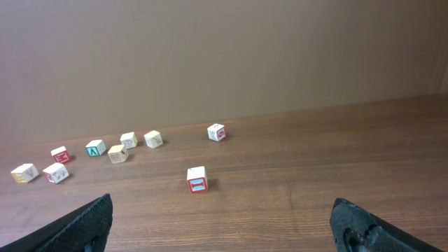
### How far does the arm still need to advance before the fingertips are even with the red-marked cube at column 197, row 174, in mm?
Something like 243 mm.

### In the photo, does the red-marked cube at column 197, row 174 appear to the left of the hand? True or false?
true

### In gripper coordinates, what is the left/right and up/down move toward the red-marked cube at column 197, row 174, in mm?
You'd move 44 mm to the left and 164 mm down.

